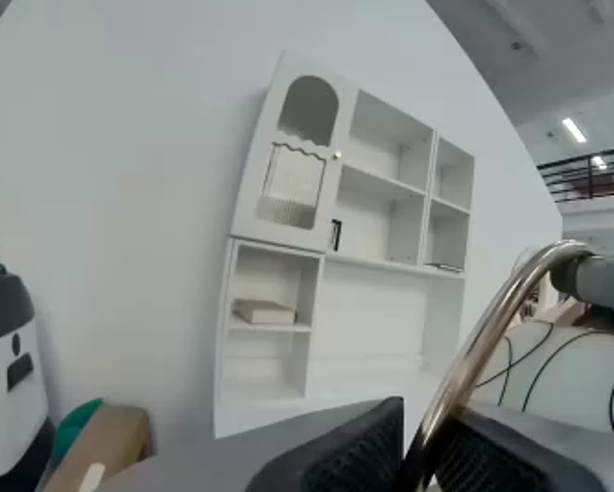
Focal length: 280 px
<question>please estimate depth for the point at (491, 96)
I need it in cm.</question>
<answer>Around 166.7 centimetres.</answer>
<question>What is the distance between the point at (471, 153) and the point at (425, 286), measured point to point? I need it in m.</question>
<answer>Around 0.736 metres.</answer>
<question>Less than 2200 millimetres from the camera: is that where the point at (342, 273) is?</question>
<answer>Yes.</answer>
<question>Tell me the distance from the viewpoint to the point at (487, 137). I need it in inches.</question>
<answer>Around 63.1 inches.</answer>
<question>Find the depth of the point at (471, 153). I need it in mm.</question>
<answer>Around 1176 millimetres.</answer>
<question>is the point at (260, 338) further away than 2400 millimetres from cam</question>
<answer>No.</answer>
